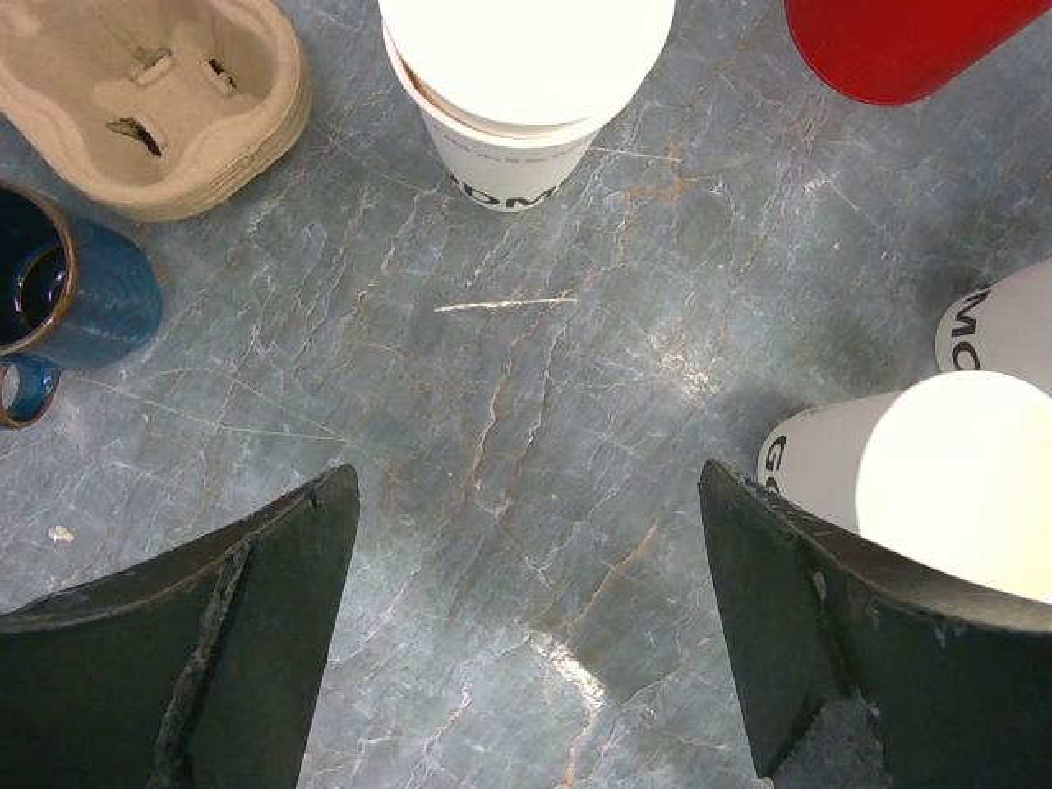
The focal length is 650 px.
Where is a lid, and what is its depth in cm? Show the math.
Location: (523, 61)
Opposite edges: (406, 63), (653, 63)
Apparent size = 653 - 406 = 247 px
Physical size ≈ 7.3 cm
Depth = focal length * physical size / apparent size = 650 * 7.3 / 247 = 19.2 cm
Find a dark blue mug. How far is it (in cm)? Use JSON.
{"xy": [83, 299], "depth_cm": 22.9}
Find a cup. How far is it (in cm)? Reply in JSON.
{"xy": [932, 469], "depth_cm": 21.5}
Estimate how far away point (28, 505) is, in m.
0.294
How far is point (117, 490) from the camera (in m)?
0.297
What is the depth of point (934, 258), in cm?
33.6
